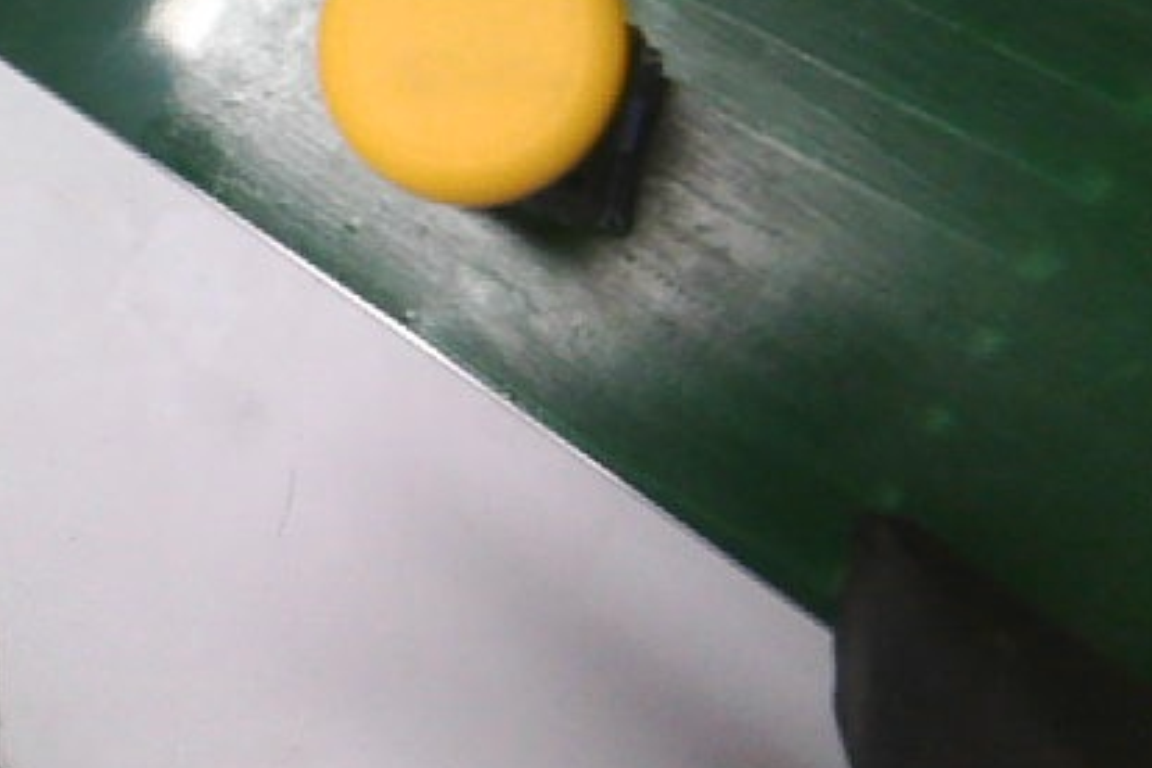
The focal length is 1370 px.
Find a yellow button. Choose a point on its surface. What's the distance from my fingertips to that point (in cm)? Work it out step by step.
Where the fingertips would meet: at (441, 635), depth ≈ 11.7 cm
Yellow button: at (474, 54), depth ≈ 15.9 cm
Forward = object depth − fingertip depth = 15.9 − 11.7 = 4.2 cm
Right of the fingertips ≈ 0.5 cm
Down from the fingertips ≈ -5.6 cm
Distance = √(forward² + right² + down²) = √(4.2² + 0.5² + (-5.6)²) = 7.0 cm
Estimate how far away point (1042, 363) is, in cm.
21.8
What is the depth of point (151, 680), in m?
0.32
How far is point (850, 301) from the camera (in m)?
0.23
